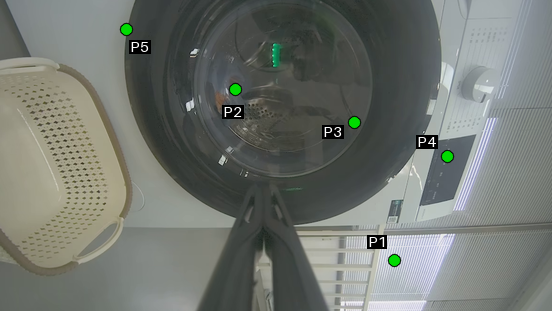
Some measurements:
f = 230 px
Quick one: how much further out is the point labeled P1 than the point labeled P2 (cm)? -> 38.7
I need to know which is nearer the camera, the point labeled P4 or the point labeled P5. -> point labeled P5
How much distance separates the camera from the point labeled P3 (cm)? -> 40.0
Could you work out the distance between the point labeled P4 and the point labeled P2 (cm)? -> 41.6
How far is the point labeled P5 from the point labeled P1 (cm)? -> 96.9
